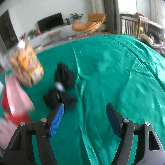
How far does the green-covered desk @ 123,76 lie from the point of view of this shot? Roughly is fine.
=> Approx. 21 cm.
What's the camera-distance offset of the point at 50,24 beyond the point at 85,79? Roughly is fine.
=> Approx. 187 cm.
How far off is the point at 85,61 from whoever took this picture? Roughly is fine.
=> Approx. 28 cm.
How far does the green-covered desk @ 123,76 sit from the point at 97,76? Roughly is fine.
=> Approx. 8 cm.
